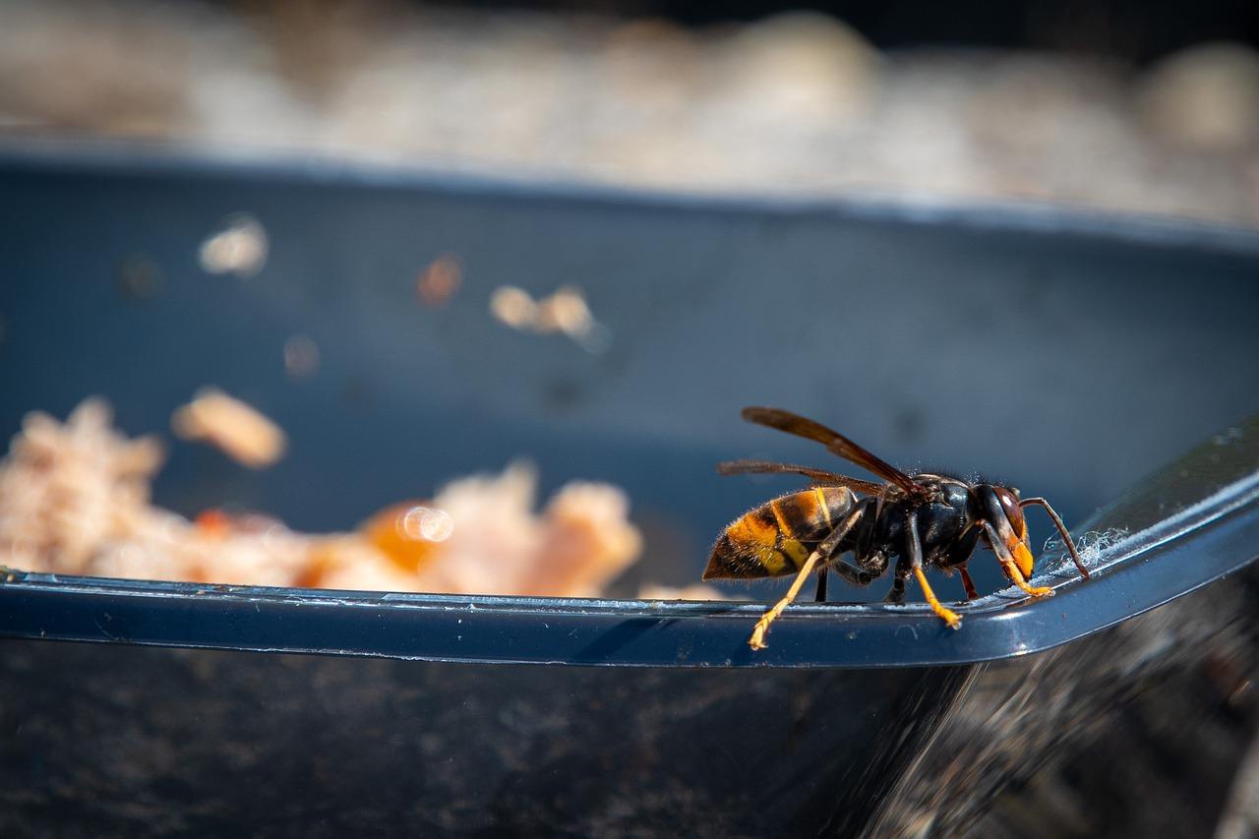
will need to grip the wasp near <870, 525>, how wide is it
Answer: 0.008 meters
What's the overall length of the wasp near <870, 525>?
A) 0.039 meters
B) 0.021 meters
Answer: B
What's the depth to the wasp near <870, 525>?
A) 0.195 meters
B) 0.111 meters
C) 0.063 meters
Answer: B
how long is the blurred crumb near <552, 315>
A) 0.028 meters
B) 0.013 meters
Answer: B
